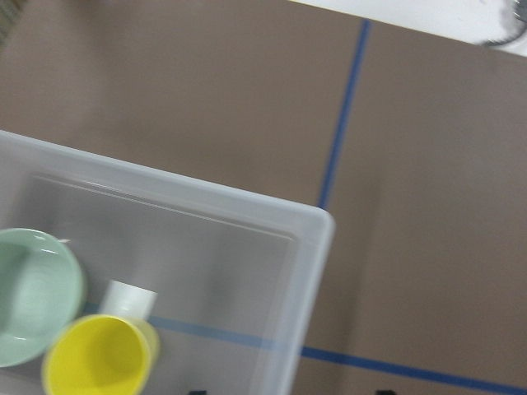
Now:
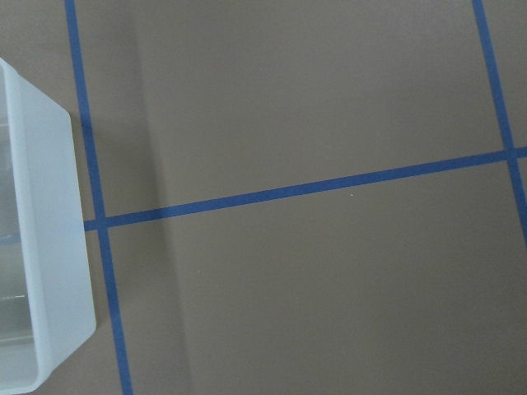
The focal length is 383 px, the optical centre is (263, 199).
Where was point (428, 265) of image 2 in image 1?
out of view
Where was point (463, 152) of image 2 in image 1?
out of view
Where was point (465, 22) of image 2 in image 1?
out of view
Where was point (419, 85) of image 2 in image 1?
out of view
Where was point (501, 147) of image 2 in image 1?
out of view
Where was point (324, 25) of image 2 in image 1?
[487, 206]
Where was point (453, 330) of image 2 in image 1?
out of view
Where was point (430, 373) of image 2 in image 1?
out of view
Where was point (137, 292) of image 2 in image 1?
out of view
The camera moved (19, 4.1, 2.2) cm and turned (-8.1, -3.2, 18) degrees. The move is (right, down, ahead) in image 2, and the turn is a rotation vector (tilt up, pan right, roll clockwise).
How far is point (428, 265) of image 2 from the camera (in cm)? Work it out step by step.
Match in image 1: out of view, so can't triangulate
Depth ≈ 36.1 cm
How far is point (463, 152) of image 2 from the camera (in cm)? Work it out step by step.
Match in image 1: out of view, so can't triangulate
Depth ≈ 36.7 cm
